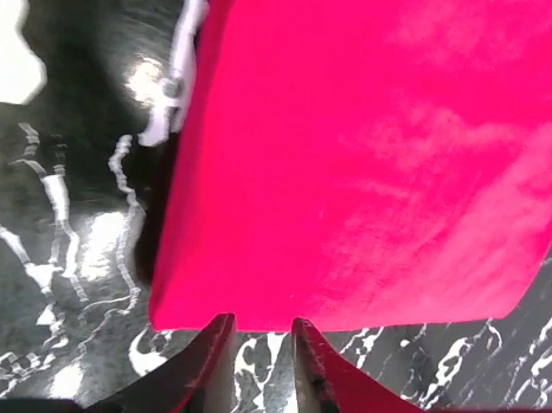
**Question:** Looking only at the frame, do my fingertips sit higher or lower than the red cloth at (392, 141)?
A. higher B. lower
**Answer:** B.

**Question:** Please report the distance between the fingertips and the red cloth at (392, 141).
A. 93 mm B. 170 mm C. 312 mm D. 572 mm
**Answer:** A.

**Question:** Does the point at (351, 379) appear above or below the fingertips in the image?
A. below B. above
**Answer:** A.

